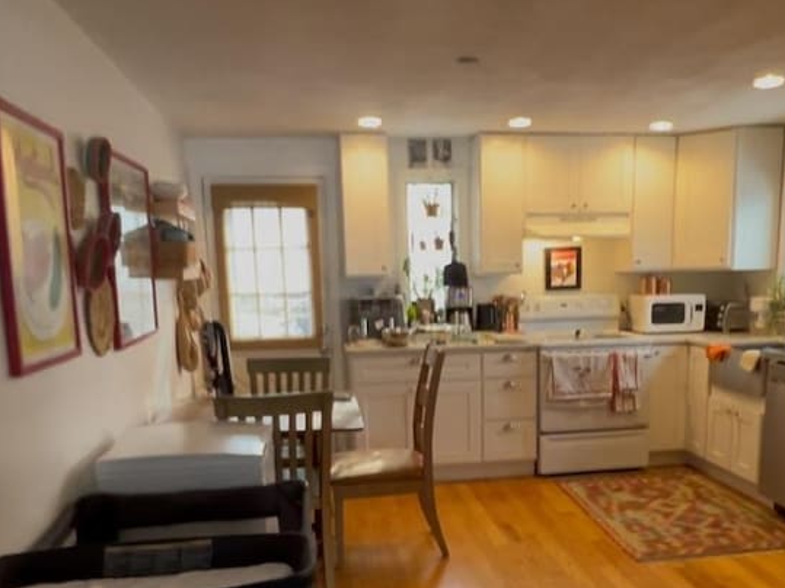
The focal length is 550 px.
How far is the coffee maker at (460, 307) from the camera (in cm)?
399.6
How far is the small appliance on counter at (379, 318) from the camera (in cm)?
384.6
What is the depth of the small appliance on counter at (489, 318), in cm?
401.2
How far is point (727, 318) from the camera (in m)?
3.857
